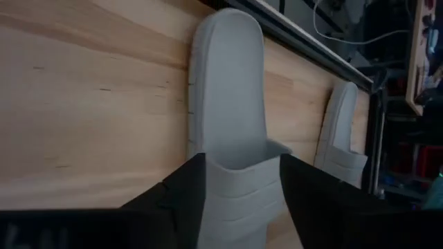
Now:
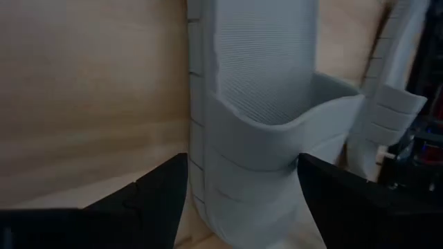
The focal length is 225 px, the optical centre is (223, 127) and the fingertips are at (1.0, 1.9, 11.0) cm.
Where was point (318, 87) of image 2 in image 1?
[269, 149]
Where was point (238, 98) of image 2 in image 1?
[216, 156]
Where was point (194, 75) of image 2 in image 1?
[189, 141]
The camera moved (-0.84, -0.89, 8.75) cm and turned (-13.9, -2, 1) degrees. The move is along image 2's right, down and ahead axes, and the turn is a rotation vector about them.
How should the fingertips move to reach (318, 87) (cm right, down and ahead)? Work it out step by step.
Match in image 1: (269, 149)
Lens distortion: small
Corrected for the turn = (269, 149) rotated by (13.9, 2, -1) degrees = (277, 93)
Disparity in x = 277 − 318 = -41 px
Pixels from centre = 277 − 223 = 54 px
Depth = (focal length × move right − pixels from centre × move ahead) ÷ disparity = (225 × (-0.84) − 54 × 8.75) ÷ (-41) = (-189 − 472.5) ÷ (-41) = -661.5 ÷ (-41) = 16.1 cm
Right of the camera = (x − centre x) × depth ÷ focal length = (318 − 223) × 16.1 ÷ 225 = 6.8 cm
Down from the camera = (y − centre y) × depth ÷ focal length = (87 − 127) × 16.1 ÷ 225 = -2.9 cm
From the fingertips = (right, down, depth) − fingertips = (6.8, -2.9, 16.1) − (1.0, 1.9, 11.0) = (5.8, -4.8, 5.1) cm
Would closing now pinch that exact spot? no
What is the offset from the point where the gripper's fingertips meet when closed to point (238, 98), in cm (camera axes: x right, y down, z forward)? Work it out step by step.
Match in image 1: (216, 156)
Lens distortion: small
Corrected for the turn = (216, 156) rotated by (13.9, 2, -1) degrees = (224, 101)
Disparity in x = 224 − 238 = -14 px
Pixels from centre = 224 − 223 = 1 px
Depth = (focal length × move right − pixels from centre × move ahead) ÷ disparity = (225 × (-0.84) − 1 × 8.75) ÷ (-14) = (-189 − 8.75) ÷ (-14) = -197.75 ÷ (-14) = 14.1 cm
Right of the camera = (x − centre x) × depth ÷ focal length = (238 − 223) × 14.1 ÷ 225 = 0.9 cm
Down from the camera = (y − centre y) × depth ÷ focal length = (98 − 127) × 14.1 ÷ 225 = -1.8 cm
From the fingertips = (right, down, depth) − fingertips = (0.9, -1.8, 14.1) − (1.0, 1.9, 11.0) = (-0.1, -3.7, 3.1) cm
Would closing now pinch that exact spot? no
